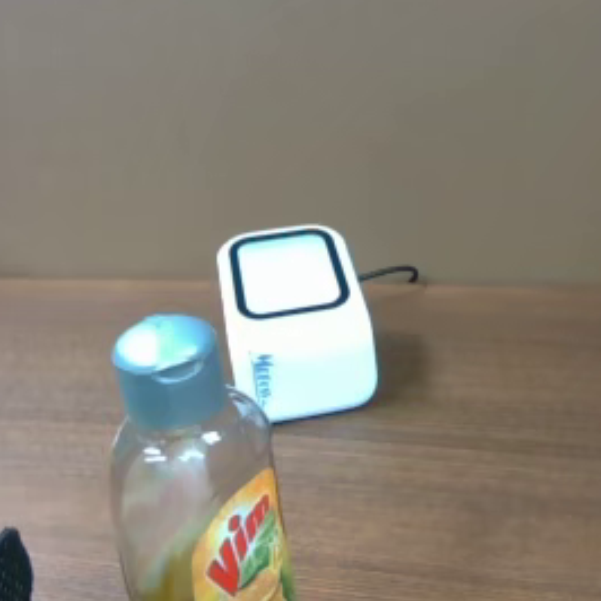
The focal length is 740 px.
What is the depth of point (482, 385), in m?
0.488
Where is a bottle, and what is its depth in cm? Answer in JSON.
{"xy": [193, 466], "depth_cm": 22.9}
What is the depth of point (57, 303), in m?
0.660
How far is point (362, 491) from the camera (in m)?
0.400
